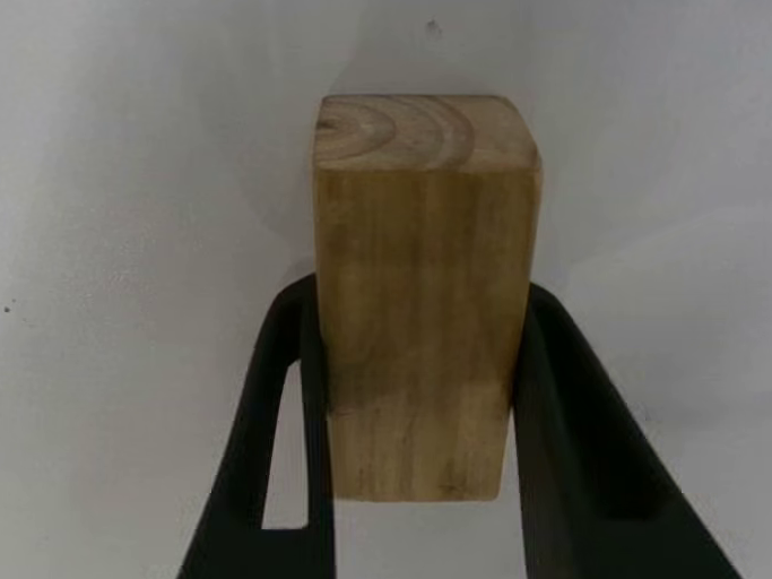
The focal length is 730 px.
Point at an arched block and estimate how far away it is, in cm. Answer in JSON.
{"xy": [424, 287], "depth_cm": 10.0}
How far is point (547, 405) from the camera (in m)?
0.093
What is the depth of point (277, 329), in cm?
11.2
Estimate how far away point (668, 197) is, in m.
0.125
